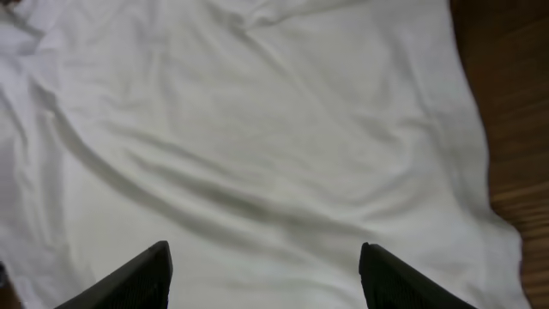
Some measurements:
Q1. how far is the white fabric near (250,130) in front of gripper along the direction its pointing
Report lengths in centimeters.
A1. 15.7 cm

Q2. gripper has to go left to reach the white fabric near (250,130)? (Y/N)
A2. Y

